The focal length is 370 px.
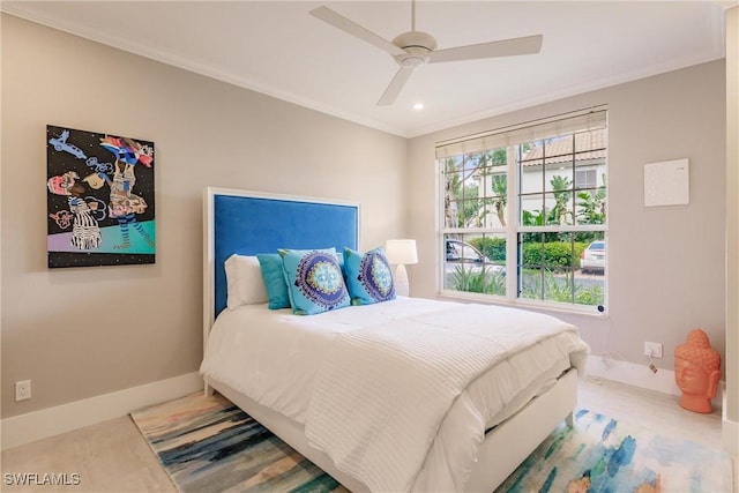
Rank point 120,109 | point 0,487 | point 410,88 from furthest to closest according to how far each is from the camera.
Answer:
point 410,88, point 120,109, point 0,487

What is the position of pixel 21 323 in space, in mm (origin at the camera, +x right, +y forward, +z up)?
(-2065, 2207, -459)

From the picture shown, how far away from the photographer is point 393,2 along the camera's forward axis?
7.06 ft

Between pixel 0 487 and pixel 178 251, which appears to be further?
pixel 178 251

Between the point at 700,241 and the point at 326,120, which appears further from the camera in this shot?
the point at 326,120

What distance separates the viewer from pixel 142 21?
7.72 ft

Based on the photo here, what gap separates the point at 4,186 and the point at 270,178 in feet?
5.76

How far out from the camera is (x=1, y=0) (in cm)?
213

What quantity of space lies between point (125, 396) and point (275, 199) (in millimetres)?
1818

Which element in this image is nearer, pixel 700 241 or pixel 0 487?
pixel 0 487

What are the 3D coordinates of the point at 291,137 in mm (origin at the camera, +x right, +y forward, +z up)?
(-743, 3545, 1034)

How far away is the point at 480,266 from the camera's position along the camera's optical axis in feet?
13.8

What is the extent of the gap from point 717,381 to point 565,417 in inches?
49.9

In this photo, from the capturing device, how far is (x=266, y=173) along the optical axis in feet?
11.0

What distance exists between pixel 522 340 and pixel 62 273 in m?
2.76

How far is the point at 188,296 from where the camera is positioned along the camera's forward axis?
2.90 metres

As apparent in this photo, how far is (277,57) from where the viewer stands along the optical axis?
2.79 m

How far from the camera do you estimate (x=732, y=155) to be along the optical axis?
82.5 inches

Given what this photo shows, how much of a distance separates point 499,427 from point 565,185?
268cm

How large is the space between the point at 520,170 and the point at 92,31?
3.70m

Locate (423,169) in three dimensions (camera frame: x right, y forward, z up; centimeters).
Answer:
(67, 462, 96)

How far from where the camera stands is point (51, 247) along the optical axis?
2285 millimetres

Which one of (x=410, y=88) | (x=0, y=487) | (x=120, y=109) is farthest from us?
(x=410, y=88)
